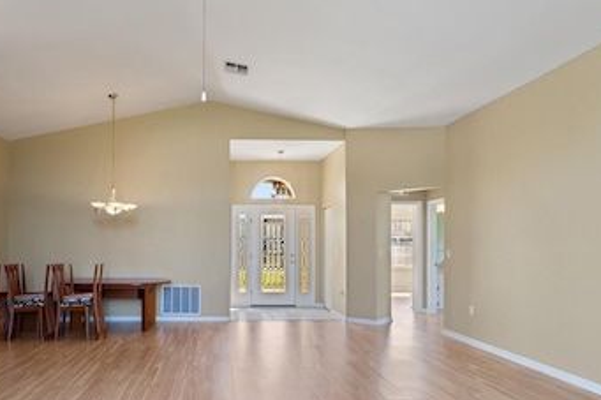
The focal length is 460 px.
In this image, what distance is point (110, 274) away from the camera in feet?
22.7

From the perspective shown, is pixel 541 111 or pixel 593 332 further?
pixel 541 111

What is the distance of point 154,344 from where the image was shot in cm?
528

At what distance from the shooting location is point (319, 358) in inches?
191

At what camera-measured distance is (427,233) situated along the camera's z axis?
8.66m

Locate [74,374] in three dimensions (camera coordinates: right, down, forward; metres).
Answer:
(-2.11, 1.63, 3.83)

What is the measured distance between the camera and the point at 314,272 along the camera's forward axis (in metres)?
9.20

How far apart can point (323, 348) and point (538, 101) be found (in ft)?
11.2

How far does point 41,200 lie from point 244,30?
455 cm

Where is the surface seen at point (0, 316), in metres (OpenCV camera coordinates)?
(-3.97, 1.54, 5.36)

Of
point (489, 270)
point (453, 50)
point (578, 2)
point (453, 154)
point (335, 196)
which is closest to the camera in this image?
point (578, 2)

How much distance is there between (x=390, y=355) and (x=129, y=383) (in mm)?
2889

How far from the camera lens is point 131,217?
7.08 meters

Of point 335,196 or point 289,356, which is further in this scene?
point 335,196

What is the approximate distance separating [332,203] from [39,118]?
503 cm

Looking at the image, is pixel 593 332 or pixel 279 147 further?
pixel 279 147

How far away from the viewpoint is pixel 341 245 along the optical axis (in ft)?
25.8

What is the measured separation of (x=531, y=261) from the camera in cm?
501

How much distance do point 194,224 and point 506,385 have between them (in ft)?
15.8

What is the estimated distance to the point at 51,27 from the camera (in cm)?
410

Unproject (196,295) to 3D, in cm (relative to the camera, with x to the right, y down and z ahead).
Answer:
(-173, 157, 713)

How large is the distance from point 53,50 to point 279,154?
4688 mm

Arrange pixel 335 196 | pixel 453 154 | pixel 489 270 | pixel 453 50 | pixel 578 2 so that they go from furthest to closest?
pixel 335 196 > pixel 453 154 > pixel 489 270 > pixel 453 50 > pixel 578 2
